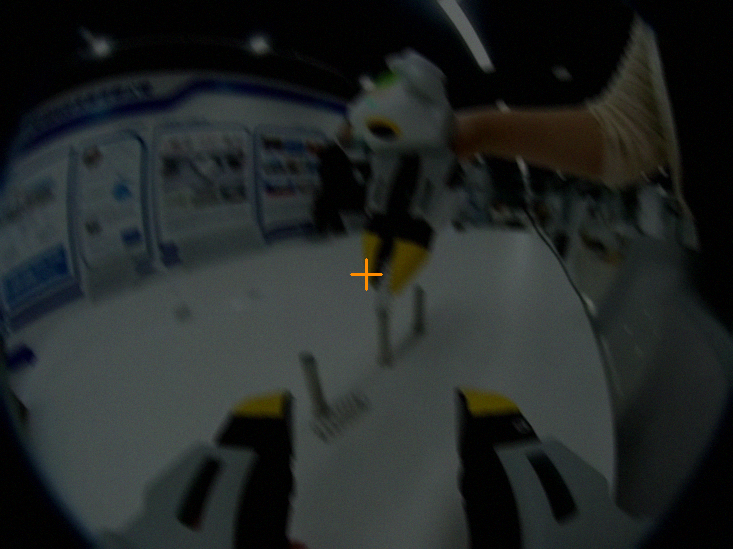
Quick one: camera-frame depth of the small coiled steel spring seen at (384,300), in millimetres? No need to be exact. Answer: Depth: 218 mm.
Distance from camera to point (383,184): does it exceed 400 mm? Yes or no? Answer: no
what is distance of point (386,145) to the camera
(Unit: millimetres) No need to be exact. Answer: Maybe 191 mm.
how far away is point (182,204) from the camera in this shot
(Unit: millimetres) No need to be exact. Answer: Depth: 1468 mm.
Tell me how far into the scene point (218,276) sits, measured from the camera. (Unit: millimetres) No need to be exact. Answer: 659 mm from the camera.
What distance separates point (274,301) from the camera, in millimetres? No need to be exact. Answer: Around 433 mm.
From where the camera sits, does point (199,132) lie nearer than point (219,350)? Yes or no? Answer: no
